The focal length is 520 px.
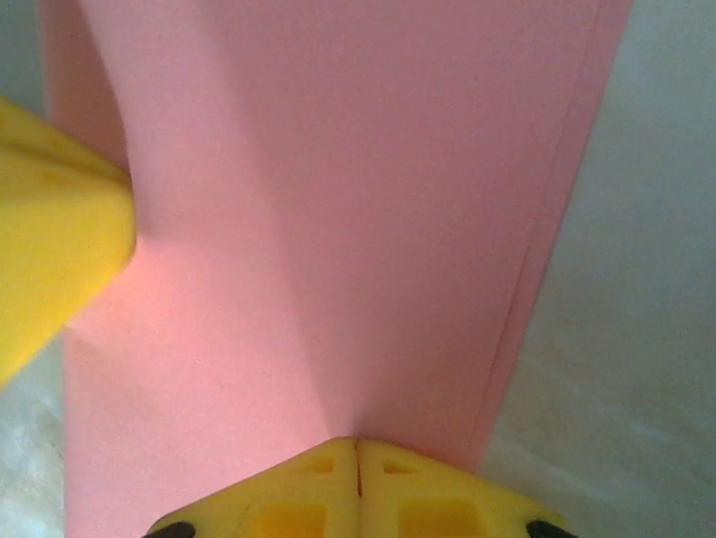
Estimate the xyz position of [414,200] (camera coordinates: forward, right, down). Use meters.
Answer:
(0.074, 0.008, -0.010)

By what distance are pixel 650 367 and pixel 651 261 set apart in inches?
0.54

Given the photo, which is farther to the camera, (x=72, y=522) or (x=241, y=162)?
(x=72, y=522)

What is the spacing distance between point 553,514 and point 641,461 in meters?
0.014

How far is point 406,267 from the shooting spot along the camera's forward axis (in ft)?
0.255

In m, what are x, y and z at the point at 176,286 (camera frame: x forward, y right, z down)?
(0.102, -0.036, 0.004)

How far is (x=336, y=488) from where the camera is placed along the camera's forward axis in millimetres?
72

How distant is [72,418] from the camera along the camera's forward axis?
5.30 inches

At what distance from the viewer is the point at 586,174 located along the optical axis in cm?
6.3

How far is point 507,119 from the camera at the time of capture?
0.066 m

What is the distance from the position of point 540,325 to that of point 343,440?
0.039m

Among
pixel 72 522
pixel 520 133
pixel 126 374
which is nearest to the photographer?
pixel 520 133

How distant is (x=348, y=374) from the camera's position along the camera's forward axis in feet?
0.289

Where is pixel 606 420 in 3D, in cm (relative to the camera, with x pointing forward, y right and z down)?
(7.0, 3.4, 2.0)

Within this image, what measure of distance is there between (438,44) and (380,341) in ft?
0.145

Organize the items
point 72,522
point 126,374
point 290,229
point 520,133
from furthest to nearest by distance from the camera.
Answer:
point 72,522, point 126,374, point 290,229, point 520,133

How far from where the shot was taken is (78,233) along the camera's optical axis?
0.280 ft

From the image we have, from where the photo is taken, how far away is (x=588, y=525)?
0.075 m

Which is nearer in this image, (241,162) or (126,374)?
(241,162)

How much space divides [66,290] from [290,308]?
0.037 metres

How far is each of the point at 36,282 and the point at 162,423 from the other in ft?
0.163

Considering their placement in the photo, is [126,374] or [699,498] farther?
[126,374]

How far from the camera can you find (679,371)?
0.064m
